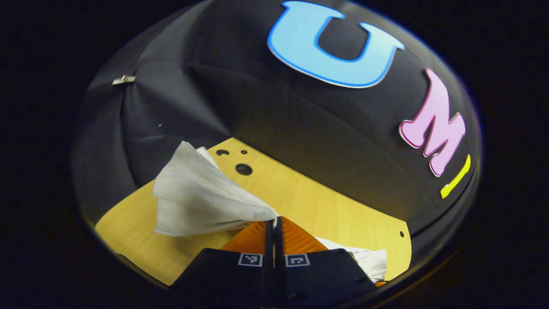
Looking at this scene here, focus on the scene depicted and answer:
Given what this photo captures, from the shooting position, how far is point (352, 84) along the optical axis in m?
0.218

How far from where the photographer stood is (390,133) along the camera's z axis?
257 millimetres

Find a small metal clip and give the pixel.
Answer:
[123, 79]

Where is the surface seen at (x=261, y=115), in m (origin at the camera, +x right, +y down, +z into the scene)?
(-0.038, -0.143, 0.395)

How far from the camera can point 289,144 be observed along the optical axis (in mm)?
433

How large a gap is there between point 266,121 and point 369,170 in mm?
370

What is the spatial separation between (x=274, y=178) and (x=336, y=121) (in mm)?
271

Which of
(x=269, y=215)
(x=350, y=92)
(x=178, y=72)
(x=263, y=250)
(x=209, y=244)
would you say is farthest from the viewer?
(x=178, y=72)

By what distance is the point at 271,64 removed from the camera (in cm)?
26.2

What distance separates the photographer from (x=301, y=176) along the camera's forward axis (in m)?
0.500

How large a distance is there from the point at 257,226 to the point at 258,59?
382 millimetres

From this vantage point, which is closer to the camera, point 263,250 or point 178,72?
point 263,250

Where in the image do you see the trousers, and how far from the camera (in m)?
(197, 197), 0.145 m

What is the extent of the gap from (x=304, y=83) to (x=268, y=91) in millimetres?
100

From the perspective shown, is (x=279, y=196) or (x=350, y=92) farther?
(x=279, y=196)

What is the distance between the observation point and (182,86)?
0.358m

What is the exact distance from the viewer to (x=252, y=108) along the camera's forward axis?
15.18 inches

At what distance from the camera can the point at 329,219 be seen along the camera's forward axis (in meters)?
0.355

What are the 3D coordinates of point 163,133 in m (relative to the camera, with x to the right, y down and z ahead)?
(-0.466, -0.111, 0.431)
